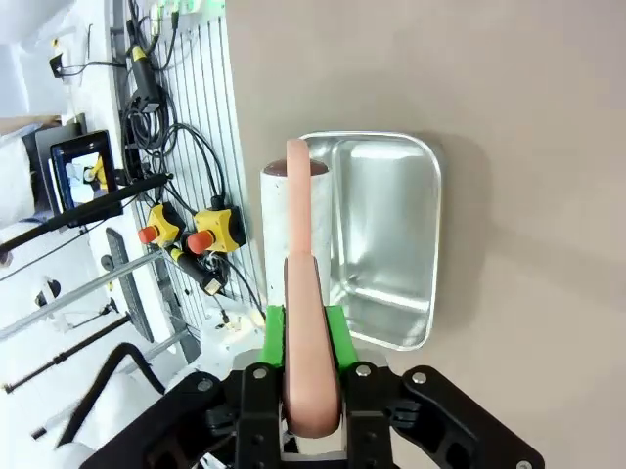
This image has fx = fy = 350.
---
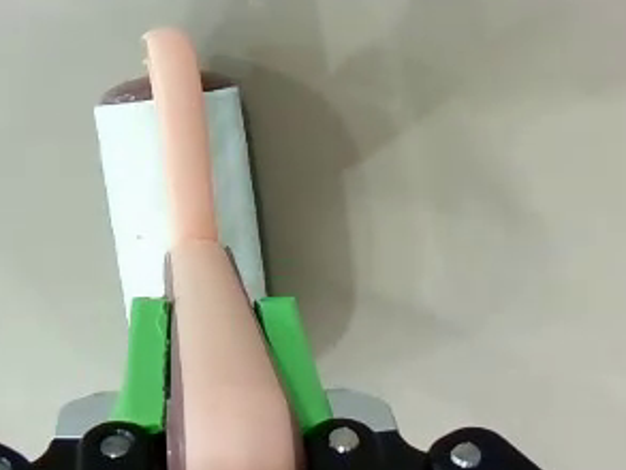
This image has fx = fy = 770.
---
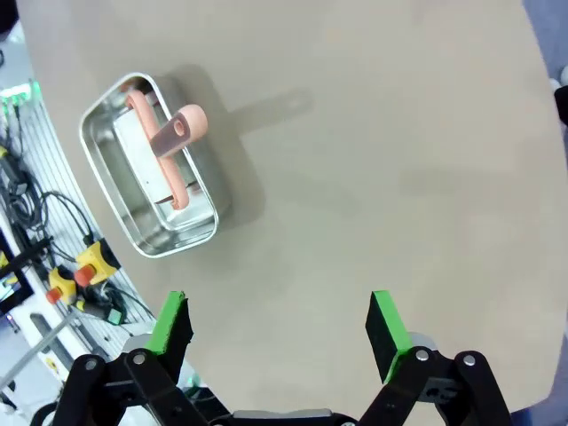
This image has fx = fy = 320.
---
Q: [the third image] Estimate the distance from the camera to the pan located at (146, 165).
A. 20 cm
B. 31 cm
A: B. 31 cm
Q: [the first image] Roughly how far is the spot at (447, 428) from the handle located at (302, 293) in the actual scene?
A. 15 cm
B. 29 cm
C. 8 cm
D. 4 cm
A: C. 8 cm
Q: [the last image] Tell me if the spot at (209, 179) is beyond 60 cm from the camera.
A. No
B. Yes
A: A. No
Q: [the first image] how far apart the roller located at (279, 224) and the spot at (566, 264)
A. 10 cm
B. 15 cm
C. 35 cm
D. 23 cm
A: D. 23 cm
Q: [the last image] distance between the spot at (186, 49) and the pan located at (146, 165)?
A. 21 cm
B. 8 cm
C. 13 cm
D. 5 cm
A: C. 13 cm
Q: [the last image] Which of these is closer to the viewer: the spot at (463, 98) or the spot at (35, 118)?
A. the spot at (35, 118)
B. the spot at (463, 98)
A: B. the spot at (463, 98)
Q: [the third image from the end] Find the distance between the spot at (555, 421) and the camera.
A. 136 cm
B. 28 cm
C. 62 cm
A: B. 28 cm
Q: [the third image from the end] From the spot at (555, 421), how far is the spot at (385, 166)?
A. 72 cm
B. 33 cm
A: B. 33 cm
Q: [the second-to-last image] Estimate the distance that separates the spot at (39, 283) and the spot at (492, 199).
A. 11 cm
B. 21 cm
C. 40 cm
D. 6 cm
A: B. 21 cm
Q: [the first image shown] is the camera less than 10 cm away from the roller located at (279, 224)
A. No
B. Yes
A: A. No
